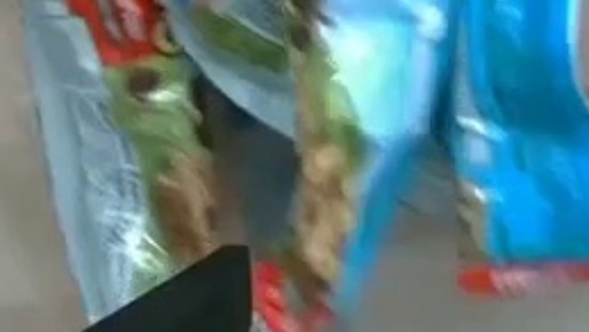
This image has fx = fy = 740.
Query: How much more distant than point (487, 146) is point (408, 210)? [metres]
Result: 0.055 m
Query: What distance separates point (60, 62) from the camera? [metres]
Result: 0.167 m
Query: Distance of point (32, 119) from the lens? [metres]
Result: 0.199 m
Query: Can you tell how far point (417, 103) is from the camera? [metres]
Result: 0.149 m
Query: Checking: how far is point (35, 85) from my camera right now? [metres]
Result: 0.173 m
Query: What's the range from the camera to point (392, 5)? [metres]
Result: 0.142 m
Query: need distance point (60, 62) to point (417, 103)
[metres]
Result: 0.079 m
